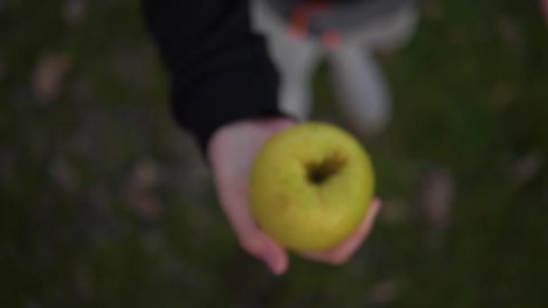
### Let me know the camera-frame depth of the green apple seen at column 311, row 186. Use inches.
20.1 inches

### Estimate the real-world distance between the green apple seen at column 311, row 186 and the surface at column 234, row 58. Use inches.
4.4 inches

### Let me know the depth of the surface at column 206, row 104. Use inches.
22.3 inches

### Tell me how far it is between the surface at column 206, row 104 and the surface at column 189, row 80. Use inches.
0.8 inches

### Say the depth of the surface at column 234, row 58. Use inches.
22.5 inches

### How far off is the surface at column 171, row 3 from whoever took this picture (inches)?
22.6 inches

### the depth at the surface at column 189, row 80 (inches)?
22.4 inches

